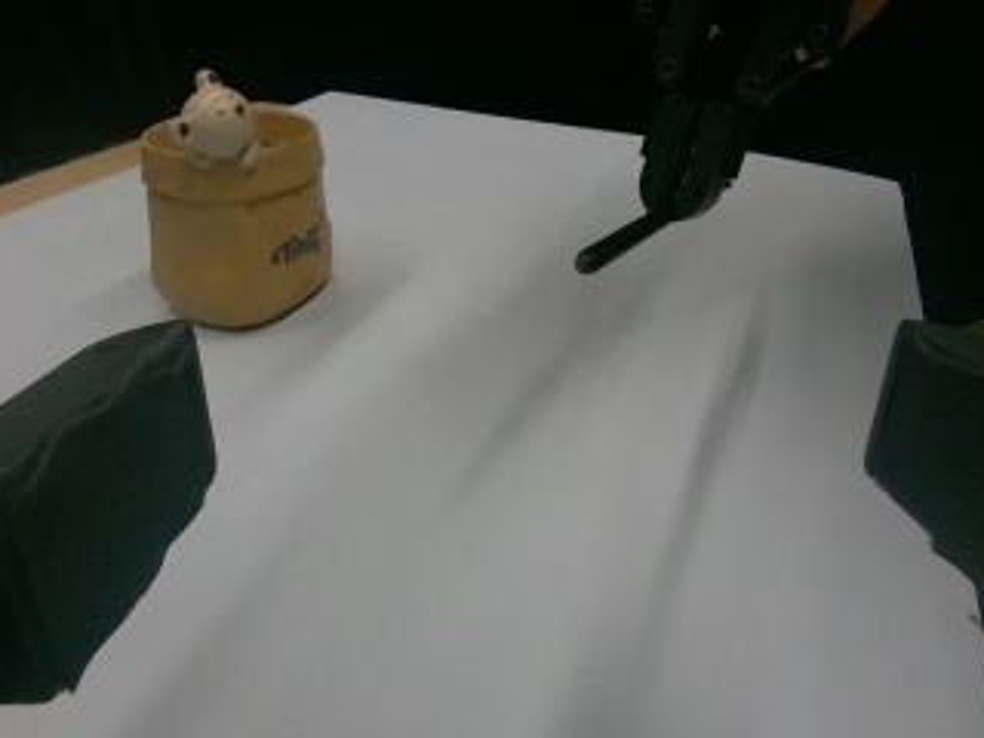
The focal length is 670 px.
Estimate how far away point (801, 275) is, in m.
0.370
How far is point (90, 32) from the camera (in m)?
2.013
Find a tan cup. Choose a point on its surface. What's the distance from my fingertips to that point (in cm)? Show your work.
Where the fingertips would meet: at (551, 381), depth ≈ 11.2 cm
Tan cup: at (235, 219), depth ≈ 27.5 cm
Forward = object depth - fingertip depth = 27.5 - 11.2 = 16.3 cm
Right of the fingertips ≈ -11.6 cm
Down from the fingertips ≈ -6.4 cm
Straight-line distance = √(forward² + right² + down²) = √(16.3² + (-11.6)² + (-6.4)²) = 21.0 cm
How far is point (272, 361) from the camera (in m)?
0.287
